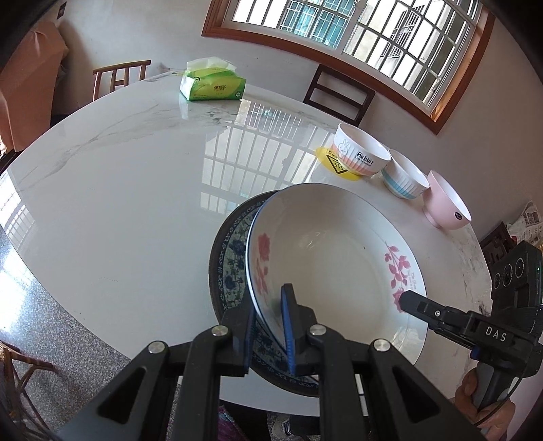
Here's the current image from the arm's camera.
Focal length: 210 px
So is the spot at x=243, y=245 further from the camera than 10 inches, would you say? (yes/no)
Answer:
no
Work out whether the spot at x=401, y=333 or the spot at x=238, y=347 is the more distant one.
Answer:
Of the spot at x=401, y=333 and the spot at x=238, y=347, the one farther from the camera is the spot at x=401, y=333.
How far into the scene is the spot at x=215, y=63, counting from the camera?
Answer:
The camera's distance to the spot at x=215, y=63 comes out to 13.5 inches.
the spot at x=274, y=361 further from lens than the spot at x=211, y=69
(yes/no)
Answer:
no
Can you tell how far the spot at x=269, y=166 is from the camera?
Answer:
The spot at x=269, y=166 lies at roughly 10.9 inches from the camera.
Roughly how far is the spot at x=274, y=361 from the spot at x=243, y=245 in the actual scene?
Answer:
The distance separating the spot at x=274, y=361 and the spot at x=243, y=245 is roughly 3.5 inches.
